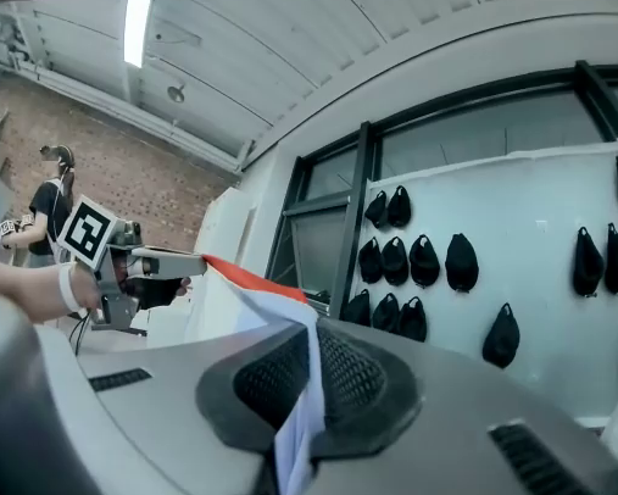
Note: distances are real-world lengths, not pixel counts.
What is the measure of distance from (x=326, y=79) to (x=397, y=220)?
139.6 cm

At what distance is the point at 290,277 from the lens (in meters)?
1.94

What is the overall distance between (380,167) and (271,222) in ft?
3.83

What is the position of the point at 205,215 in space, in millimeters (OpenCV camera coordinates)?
(-1427, -421, 2326)

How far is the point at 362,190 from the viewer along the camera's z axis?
3.943ft

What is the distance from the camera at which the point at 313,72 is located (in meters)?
1.19

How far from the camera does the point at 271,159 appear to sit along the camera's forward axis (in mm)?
1967

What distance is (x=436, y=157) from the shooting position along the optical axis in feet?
3.24

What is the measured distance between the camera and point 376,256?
105.3 cm

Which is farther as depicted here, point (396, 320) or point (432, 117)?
point (432, 117)

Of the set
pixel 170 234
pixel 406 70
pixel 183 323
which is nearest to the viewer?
pixel 406 70

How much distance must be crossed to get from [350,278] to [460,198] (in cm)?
78.0

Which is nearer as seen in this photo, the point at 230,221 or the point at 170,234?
the point at 230,221

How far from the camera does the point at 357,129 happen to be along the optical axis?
1426 mm

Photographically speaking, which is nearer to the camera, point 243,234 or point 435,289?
point 435,289

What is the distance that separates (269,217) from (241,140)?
1459mm

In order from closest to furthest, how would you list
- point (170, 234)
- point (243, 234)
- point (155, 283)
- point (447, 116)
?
point (155, 283), point (447, 116), point (243, 234), point (170, 234)

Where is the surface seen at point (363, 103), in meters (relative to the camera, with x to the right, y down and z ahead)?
(0.421, -1.112, 1.136)

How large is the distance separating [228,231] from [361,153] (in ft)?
4.30

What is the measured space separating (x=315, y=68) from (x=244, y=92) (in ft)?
2.70

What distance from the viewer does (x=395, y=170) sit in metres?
1.24

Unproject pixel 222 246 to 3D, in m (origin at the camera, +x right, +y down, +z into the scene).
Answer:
(-0.767, 0.004, 1.558)

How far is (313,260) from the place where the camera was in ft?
5.83
